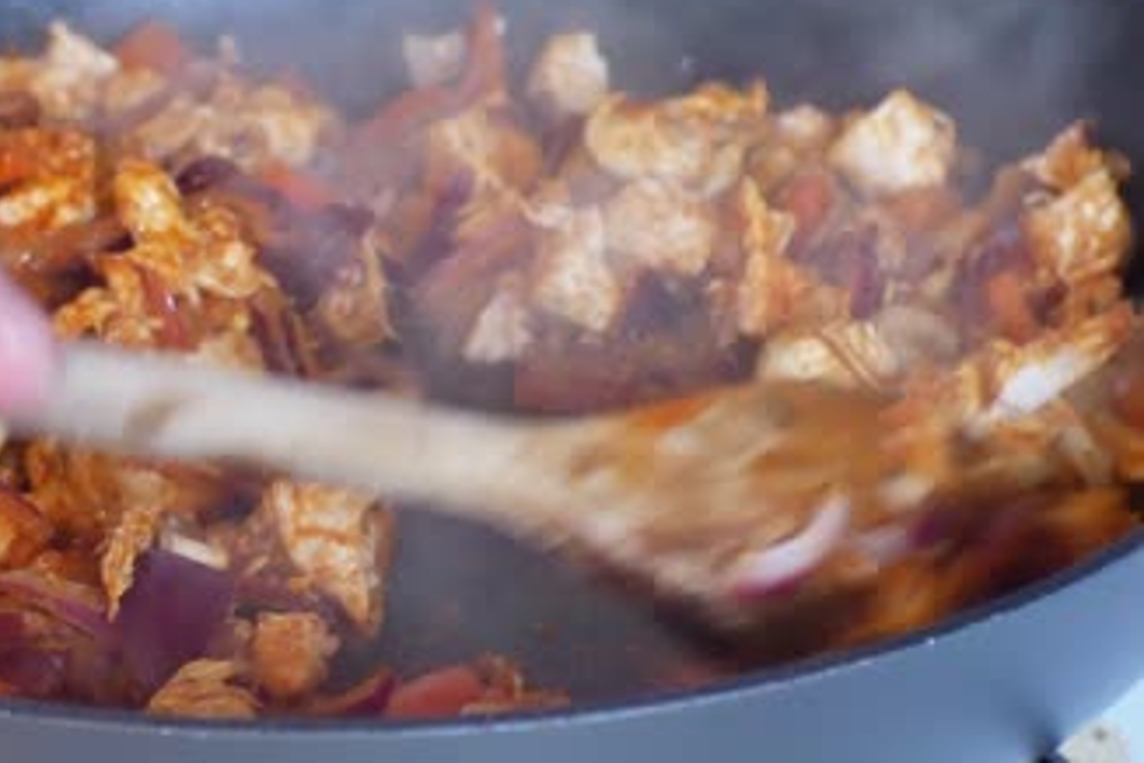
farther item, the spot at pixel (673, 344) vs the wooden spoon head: The spot at pixel (673, 344)
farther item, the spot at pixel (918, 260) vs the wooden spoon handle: The spot at pixel (918, 260)
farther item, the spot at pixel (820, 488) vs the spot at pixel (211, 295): The spot at pixel (211, 295)
